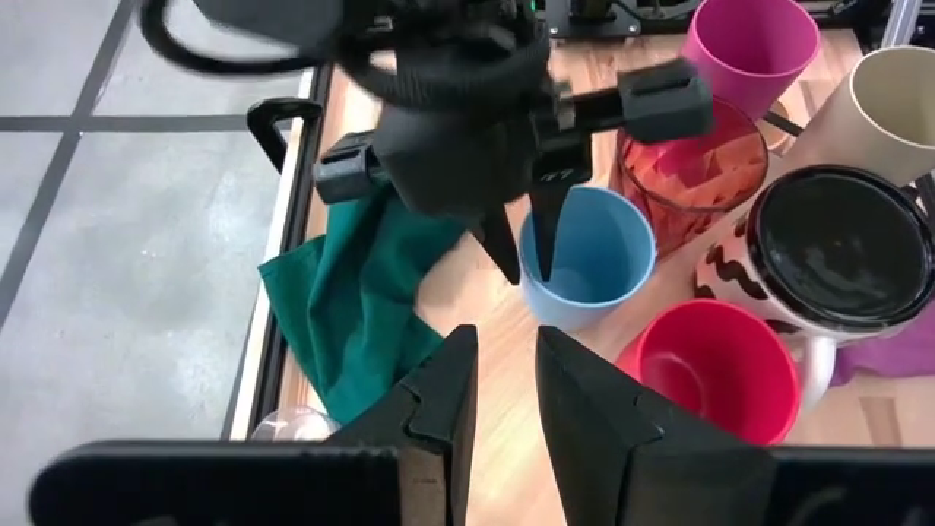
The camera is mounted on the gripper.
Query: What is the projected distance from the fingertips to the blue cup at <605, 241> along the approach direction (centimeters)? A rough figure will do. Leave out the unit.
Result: 20
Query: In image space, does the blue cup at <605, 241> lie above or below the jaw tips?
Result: Above
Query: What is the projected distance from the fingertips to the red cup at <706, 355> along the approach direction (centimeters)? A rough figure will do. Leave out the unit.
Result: 18
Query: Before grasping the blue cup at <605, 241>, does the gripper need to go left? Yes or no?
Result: No
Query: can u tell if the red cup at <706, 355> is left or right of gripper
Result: right
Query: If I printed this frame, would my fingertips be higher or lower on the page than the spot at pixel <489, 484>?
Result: Higher
